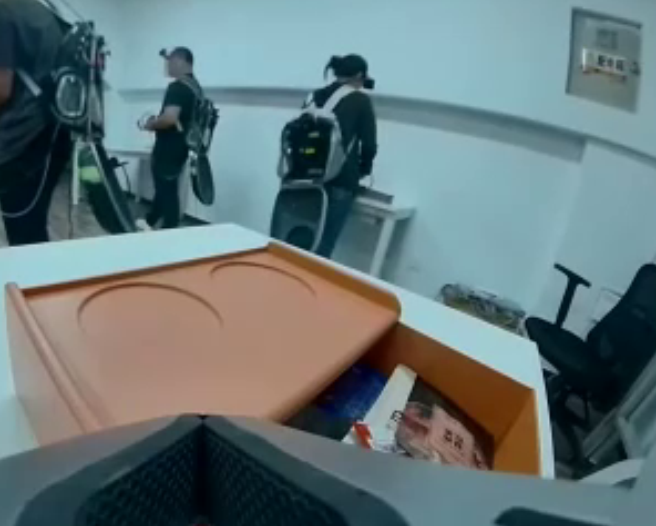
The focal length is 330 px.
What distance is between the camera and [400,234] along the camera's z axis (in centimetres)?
254.1

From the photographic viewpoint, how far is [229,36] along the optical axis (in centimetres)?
267.7

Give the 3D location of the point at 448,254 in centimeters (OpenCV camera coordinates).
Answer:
(83.8, -5.8, 243.9)

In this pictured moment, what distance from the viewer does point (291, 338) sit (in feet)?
0.648

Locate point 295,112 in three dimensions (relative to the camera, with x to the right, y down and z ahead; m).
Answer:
(-0.209, -1.236, 2.656)

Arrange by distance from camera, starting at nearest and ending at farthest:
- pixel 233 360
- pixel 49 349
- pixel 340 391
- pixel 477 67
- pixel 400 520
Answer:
pixel 400 520, pixel 49 349, pixel 233 360, pixel 340 391, pixel 477 67

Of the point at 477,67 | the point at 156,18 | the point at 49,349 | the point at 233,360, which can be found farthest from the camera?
the point at 156,18

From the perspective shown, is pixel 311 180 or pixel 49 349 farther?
pixel 311 180

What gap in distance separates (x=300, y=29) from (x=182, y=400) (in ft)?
9.864

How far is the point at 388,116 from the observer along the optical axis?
94.18 inches

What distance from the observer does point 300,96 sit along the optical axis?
261.5cm

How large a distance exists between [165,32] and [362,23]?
7.321 ft

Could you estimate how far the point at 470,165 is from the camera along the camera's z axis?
2.269 meters

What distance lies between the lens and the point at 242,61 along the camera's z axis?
105.76 inches

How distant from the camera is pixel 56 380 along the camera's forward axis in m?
0.098

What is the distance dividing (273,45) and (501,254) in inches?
92.36

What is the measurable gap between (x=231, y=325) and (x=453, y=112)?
246.0 cm

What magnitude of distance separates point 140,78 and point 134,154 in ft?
4.337

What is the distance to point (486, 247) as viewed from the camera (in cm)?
233.8

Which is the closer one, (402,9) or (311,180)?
(311,180)

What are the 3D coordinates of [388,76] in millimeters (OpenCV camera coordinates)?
(492, -1284, 2291)

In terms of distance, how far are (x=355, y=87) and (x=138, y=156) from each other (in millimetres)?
2108
